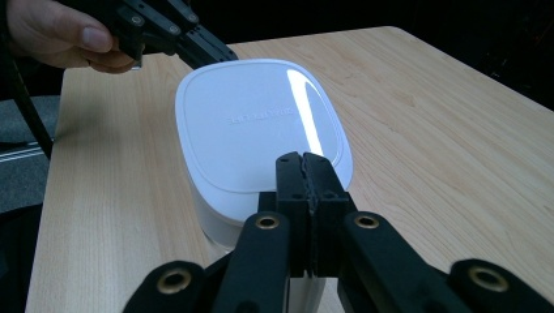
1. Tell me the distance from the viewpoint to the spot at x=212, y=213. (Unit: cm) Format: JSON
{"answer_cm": 11}
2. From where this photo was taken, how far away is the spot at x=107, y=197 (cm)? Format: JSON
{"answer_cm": 25}
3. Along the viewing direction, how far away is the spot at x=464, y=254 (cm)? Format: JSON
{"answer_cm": 23}
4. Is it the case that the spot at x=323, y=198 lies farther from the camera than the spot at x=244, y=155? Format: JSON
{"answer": false}
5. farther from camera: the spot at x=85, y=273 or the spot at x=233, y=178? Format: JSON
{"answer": "spot at x=85, y=273"}
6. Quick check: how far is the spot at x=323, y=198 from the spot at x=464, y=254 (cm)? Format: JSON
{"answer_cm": 21}
